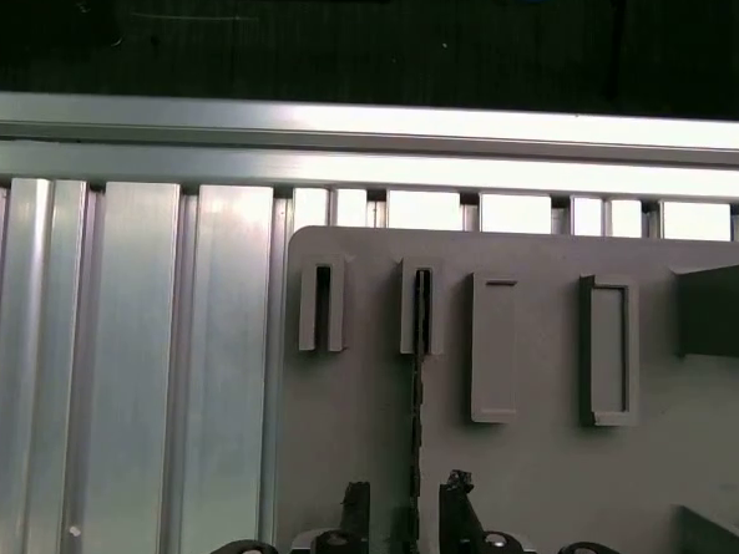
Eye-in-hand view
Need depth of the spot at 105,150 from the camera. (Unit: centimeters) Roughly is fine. It's 21 cm away.
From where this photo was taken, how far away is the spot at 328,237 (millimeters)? Its depth is about 202 mm.
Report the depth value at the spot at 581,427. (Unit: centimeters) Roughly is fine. It's roughly 20 cm from the lens.
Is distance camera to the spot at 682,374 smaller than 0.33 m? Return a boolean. True
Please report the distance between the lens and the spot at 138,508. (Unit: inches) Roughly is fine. About 8 in from the camera.
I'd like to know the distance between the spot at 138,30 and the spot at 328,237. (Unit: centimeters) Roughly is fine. Close to 110 cm.
